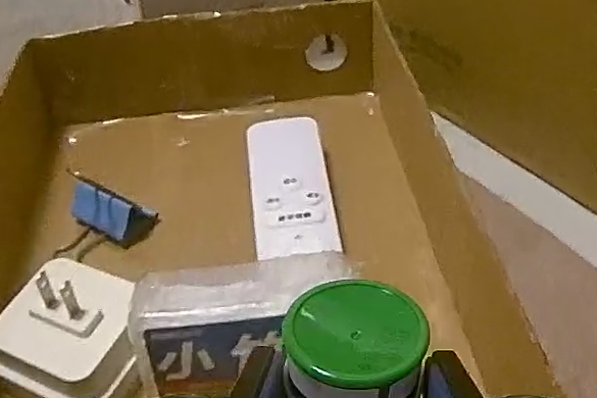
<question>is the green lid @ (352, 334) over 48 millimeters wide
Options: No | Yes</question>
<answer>No</answer>
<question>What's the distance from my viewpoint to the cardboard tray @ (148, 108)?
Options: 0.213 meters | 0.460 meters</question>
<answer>0.460 meters</answer>
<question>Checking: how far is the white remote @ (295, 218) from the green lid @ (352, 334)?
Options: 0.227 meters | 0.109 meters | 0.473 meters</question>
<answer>0.227 meters</answer>
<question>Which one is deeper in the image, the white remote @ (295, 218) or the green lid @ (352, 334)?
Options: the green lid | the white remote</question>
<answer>the white remote</answer>
